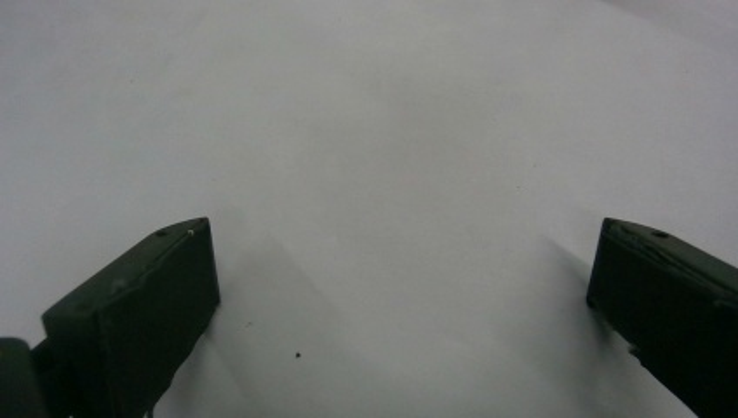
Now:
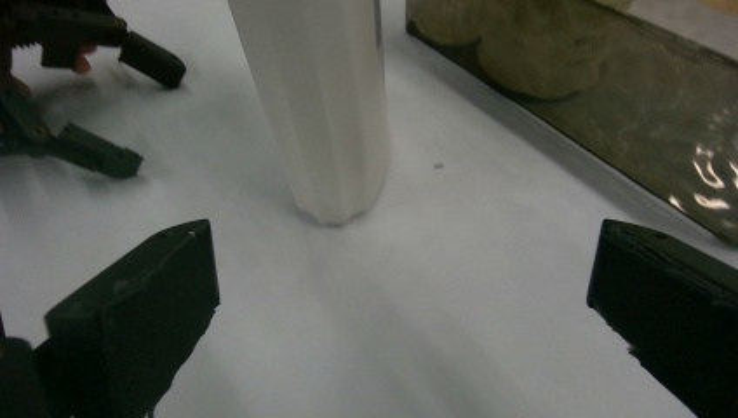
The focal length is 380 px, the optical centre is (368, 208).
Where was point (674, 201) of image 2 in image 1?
out of view
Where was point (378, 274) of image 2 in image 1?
[179, 45]
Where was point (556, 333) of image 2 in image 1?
[412, 76]
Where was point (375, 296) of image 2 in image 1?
[172, 69]
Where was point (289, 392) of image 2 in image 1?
[37, 189]
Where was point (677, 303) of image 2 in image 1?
on the gripper
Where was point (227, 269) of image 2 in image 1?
out of view
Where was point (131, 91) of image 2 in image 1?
out of view
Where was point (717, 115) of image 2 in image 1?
out of view
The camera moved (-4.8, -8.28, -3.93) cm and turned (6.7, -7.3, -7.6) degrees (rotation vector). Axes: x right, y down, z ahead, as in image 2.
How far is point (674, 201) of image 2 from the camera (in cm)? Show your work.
Same point in image 1: out of view, so can't triangulate
Estimated depth ≈ 19.4 cm
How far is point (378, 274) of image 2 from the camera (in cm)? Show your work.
Same point in image 1: (179, 45)
Lens distortion: small
Without the rotation = (179, 45) rotated by (-6.7, 7.3, 7.6) degrees = (260, 84)
Parallax in y = 84 − 274 = -190 px
Pixels from centre = 84 − 208 = -124 px
Depth = (focal length × move down − pixels from centre × move ahead) / parallax = (380 × (-8.28) − (-124) × (-3.93)) / (-190) = (-3146.4 − 487.32) / (-190) = -3633.72 / (-190) = 19.1 cm
